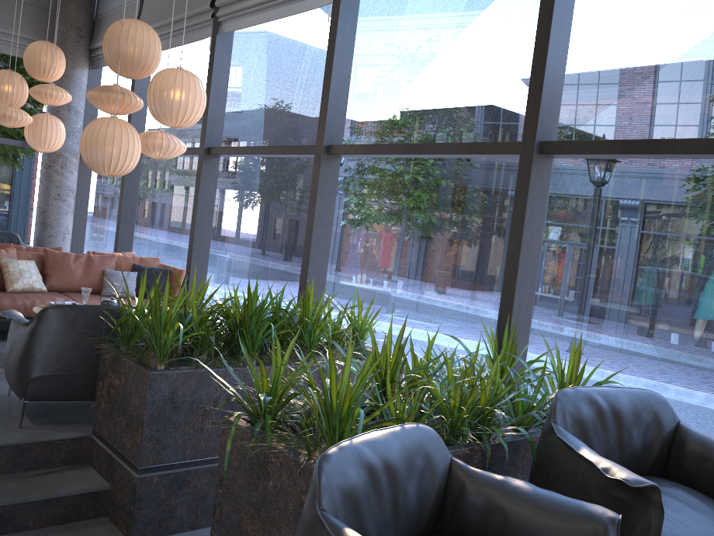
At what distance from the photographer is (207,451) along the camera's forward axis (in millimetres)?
3810

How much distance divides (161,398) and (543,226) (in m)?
2.40

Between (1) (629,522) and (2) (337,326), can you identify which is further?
(2) (337,326)

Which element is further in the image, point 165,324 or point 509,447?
point 165,324

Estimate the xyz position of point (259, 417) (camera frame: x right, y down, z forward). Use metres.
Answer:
(-0.41, 0.64, 2.94)

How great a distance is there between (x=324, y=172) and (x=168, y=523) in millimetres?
2959

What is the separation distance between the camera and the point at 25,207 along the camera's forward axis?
58.7 ft

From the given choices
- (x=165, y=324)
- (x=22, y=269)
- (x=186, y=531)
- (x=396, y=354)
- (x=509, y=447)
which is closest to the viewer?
(x=509, y=447)

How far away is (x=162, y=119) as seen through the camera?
17.9ft

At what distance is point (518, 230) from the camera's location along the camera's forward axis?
405cm

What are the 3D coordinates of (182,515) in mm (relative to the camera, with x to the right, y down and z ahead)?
(-947, 1343, 3762)

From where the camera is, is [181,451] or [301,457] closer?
[301,457]

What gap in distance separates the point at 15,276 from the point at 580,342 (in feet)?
17.1

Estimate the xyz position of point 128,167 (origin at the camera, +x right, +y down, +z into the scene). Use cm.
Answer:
(-183, -80, 550)

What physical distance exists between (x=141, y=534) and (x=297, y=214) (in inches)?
125

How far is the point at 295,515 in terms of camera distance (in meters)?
2.51

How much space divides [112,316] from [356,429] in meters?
2.21

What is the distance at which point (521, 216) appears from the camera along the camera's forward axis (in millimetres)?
4030

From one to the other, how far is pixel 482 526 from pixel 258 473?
2.91 feet

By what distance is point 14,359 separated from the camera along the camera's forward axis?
4.13m

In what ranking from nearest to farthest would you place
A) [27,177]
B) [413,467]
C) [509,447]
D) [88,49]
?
[413,467] < [509,447] < [88,49] < [27,177]

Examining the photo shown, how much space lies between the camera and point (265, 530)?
2657mm

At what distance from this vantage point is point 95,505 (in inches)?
150
